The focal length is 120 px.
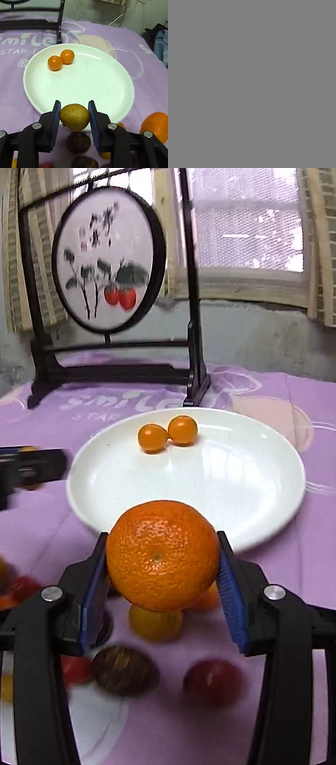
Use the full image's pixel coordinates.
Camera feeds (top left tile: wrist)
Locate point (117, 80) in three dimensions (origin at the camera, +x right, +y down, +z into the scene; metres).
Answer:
(0.091, -0.010, 0.319)

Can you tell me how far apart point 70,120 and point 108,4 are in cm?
111.4

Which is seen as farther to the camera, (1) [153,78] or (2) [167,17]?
(2) [167,17]

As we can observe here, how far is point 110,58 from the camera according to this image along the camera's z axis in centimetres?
34.4

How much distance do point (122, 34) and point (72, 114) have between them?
0.534 m

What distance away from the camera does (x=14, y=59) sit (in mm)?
279

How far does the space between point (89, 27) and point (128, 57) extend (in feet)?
0.718

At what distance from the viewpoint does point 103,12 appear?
965 mm

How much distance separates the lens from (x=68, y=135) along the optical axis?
8.13 inches

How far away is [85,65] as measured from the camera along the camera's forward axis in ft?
1.094

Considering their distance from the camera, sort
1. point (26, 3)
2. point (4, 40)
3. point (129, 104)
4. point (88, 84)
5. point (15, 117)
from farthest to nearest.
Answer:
point (26, 3) → point (4, 40) → point (88, 84) → point (129, 104) → point (15, 117)

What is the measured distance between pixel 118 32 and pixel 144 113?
407mm

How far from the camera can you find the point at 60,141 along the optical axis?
19.5 cm

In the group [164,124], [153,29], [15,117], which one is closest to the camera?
[164,124]

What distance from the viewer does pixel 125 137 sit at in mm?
68

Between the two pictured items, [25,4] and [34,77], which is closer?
[34,77]

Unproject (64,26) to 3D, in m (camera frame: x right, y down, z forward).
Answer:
(-0.078, -0.240, 0.460)

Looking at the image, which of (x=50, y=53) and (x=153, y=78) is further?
(x=153, y=78)

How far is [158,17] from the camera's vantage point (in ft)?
3.434

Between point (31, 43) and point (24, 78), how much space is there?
0.174 meters

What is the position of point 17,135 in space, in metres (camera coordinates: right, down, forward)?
(-0.047, 0.039, 0.072)

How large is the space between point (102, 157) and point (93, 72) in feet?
0.699

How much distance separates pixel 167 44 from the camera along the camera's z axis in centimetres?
87.7
